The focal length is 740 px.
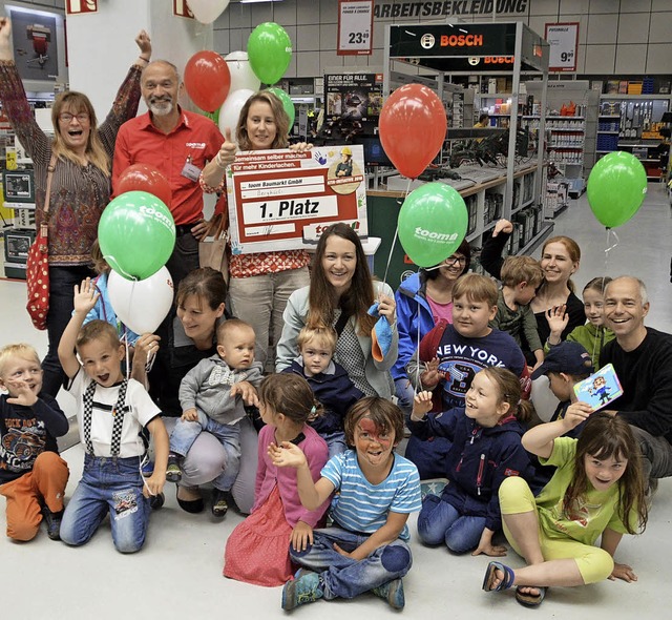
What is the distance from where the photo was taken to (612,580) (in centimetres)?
249

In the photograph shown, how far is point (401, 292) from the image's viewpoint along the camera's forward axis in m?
3.53

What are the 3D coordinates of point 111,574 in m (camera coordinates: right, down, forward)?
(-0.76, 0.89, 2.48)

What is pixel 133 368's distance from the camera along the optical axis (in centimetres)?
283

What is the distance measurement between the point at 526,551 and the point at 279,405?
0.95 m

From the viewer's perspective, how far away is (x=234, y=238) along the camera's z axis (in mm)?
3352

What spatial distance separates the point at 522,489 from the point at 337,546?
0.64 metres

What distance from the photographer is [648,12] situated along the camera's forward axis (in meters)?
17.2

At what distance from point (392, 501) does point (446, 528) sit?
389 millimetres

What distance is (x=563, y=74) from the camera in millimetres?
19297

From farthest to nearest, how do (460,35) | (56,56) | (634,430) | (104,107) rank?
(56,56), (460,35), (104,107), (634,430)

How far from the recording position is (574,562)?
235 cm

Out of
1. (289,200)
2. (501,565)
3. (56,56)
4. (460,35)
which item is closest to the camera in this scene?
(501,565)

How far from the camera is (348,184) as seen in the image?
11.4 feet

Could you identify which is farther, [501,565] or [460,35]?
[460,35]

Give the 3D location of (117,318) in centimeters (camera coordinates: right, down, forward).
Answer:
(-93, 4, 314)

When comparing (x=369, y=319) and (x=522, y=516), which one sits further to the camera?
(x=369, y=319)

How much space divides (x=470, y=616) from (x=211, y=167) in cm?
204

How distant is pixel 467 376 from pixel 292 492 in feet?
3.04

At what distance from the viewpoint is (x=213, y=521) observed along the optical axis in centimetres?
287

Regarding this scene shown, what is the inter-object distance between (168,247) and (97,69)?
202 cm

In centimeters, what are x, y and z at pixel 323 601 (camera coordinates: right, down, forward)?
(-4, 93, 236)

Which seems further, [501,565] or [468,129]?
[468,129]
